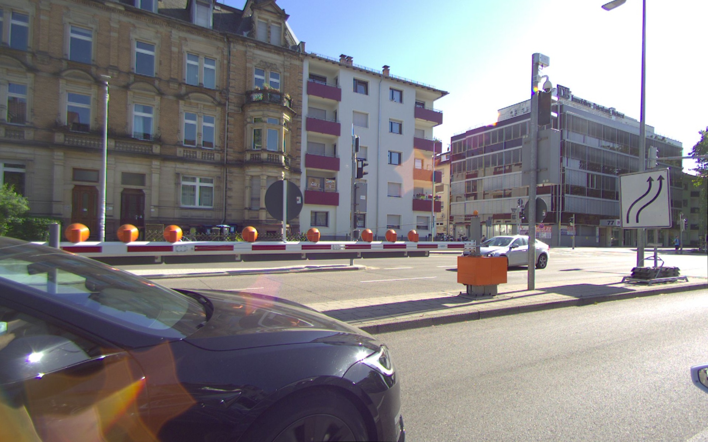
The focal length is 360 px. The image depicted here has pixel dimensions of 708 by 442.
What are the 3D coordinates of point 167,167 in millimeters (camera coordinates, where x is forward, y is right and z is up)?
(23687, -12373, 3520)

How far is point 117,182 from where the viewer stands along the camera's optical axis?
22.3 m

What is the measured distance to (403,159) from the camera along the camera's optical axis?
3305cm

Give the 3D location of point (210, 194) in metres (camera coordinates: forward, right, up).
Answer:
(25.60, -10.35, 2.00)

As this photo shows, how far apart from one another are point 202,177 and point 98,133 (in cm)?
625

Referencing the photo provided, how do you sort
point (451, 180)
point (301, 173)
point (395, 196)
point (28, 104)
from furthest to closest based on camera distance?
point (451, 180) → point (395, 196) → point (301, 173) → point (28, 104)

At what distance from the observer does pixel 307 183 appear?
93.2 ft

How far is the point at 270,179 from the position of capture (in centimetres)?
2532

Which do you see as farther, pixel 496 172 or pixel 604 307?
pixel 496 172

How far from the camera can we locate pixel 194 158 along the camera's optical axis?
24300mm

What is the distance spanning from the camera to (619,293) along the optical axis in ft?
27.4

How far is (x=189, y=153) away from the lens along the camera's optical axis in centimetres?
2435

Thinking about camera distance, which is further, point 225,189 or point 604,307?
point 225,189

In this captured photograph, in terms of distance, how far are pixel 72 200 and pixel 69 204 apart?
0.35 meters

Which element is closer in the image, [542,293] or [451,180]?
[542,293]

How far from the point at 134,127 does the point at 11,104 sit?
5868 mm

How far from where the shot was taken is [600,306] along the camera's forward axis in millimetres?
6948

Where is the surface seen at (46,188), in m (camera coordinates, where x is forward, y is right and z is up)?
(20.65, -17.65, 1.91)

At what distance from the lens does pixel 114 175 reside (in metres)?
22.2

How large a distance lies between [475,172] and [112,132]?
4689 centimetres

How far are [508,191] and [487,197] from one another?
342 cm

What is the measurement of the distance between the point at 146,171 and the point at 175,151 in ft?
7.09

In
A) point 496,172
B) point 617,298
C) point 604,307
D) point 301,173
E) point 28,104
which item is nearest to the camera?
point 604,307
